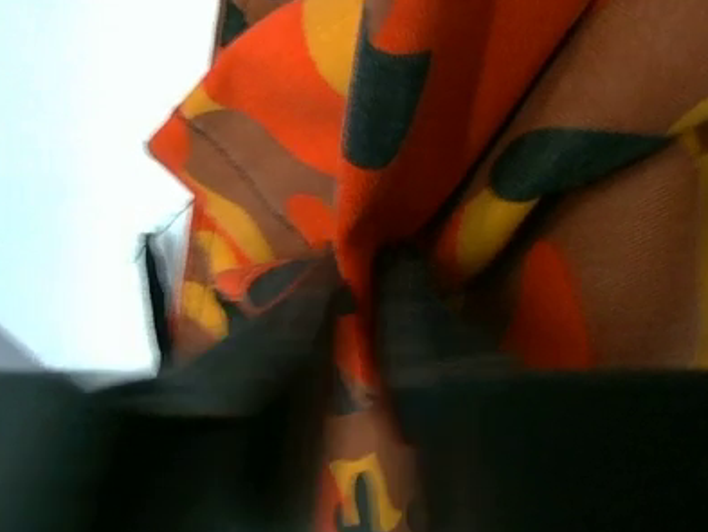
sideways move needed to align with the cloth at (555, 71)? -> Measured left/right from the fingertips, the cloth at (555, 71) sits 3.3 centimetres to the right.
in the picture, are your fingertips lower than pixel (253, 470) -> No.
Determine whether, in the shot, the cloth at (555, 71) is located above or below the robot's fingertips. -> In the shot, the cloth at (555, 71) is above the robot's fingertips.
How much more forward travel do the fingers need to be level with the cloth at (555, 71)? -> The approach-axis offset between the TCP and the cloth at (555, 71) is 1.0 centimetres.
